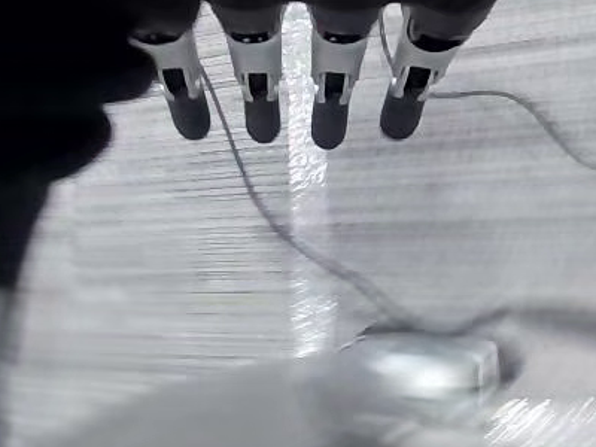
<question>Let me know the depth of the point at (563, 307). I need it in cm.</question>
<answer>24.3 cm.</answer>
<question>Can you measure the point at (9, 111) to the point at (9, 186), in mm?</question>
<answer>12 mm.</answer>
